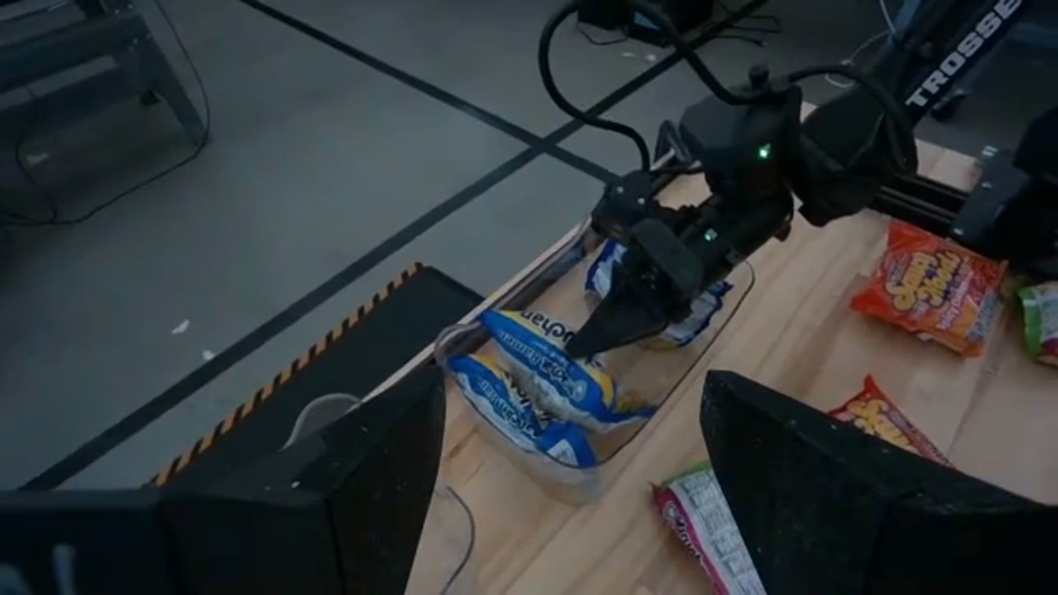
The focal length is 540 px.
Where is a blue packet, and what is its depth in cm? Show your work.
Location: (546, 435)
Edges: (448, 360), (587, 467)
Apparent size = √((587 − 448)² + (467 − 360)²) = 175 px
Physical size ≈ 13.4 cm
Distance = focal length × physical size ÷ apparent size = 540 × 13.4 ÷ 175 = 41.3 cm
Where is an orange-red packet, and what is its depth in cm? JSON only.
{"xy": [931, 291], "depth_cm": 52.9}
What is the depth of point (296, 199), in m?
2.330
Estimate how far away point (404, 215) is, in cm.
223.7
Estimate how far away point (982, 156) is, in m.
0.707
